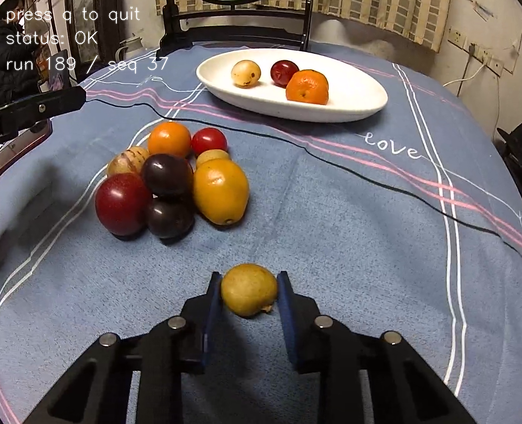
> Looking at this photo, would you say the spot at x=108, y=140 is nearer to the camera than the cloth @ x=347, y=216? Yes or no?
no
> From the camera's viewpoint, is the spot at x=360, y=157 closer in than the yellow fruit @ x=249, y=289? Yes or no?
no
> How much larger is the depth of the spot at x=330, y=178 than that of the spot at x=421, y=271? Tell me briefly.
47 mm behind.
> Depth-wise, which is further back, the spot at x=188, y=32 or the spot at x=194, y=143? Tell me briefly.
The spot at x=188, y=32.
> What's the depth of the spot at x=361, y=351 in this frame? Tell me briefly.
Around 65 mm.
